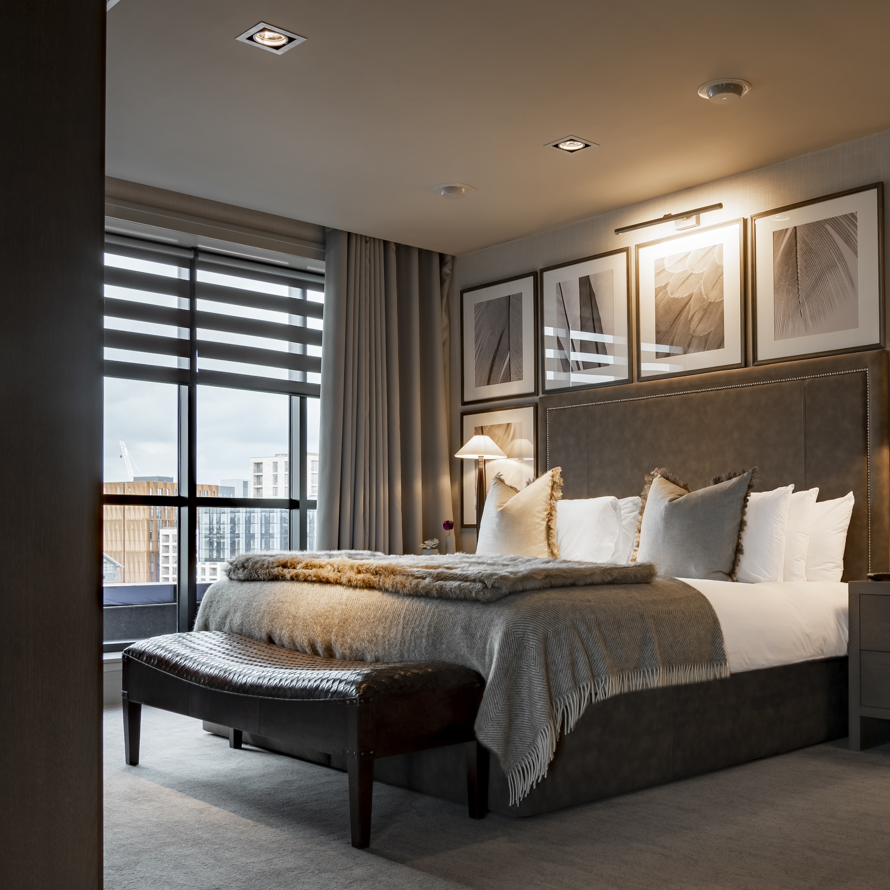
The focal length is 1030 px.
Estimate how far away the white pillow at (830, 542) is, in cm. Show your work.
Edges: (835, 498), (822, 581)
Actual size ≈ 37.1 cm
Size in the image = √((835 - 822)² + (581 - 498)²) = 84 px
Depth = focal length · actual size / size in the image = 1030 · 37.1 / 84 = 454.9 cm
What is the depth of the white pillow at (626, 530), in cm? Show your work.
Edges: (631, 496), (622, 564)
Actual size ≈ 33.6 cm
Size in the image = √((631 - 622)² + (564 - 496)²) = 69 px
Depth = focal length · actual size / size in the image = 1030 · 33.6 / 69 = 501.6 cm
